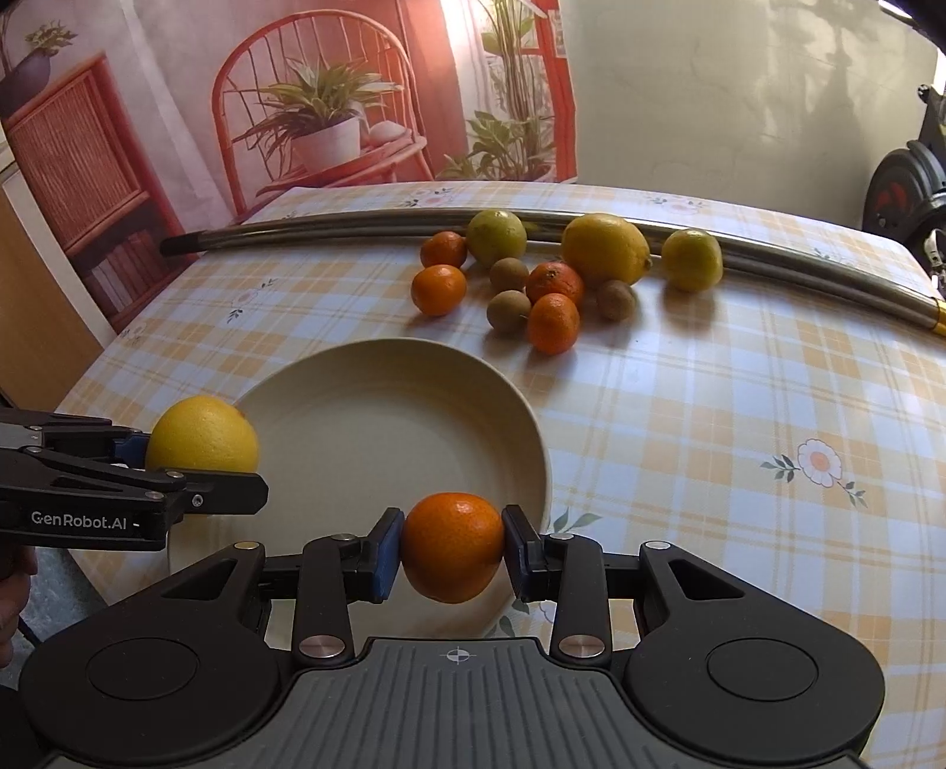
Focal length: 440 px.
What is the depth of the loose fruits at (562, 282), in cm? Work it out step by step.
Physical size ≈ 3.8 cm
Opposite edges: (525, 281), (584, 284)
Size in pixels = √((584 − 525)² + (284 − 281)²) = 59 px
Depth = focal length × physical size / size in pixels = 440 × 3.8 / 59 = 28.3 cm
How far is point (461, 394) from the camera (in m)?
0.236
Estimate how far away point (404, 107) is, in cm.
74.3
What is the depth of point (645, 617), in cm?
7.5
